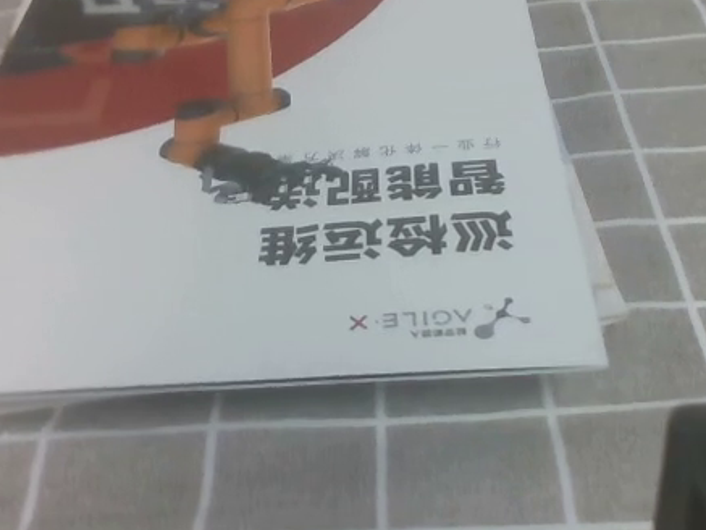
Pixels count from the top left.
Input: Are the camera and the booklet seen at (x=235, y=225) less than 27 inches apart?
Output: yes
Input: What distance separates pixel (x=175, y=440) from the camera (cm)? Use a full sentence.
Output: Pixel (x=175, y=440) lies at roughly 27.4 centimeters from the camera.
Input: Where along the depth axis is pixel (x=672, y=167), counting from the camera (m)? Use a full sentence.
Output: Relative to the camera, pixel (x=672, y=167) sits at a depth of 0.343 meters.
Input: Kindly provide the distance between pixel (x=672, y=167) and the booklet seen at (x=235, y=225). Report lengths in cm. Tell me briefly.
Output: Straight-line distance, pixel (x=672, y=167) to the booklet seen at (x=235, y=225): 15.4 centimeters.
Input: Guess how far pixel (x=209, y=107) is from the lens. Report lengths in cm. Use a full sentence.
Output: The camera is separated from pixel (x=209, y=107) by 36.1 centimeters.
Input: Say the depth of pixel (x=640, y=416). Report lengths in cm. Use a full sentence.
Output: The camera is separated from pixel (x=640, y=416) by 26.4 centimeters.
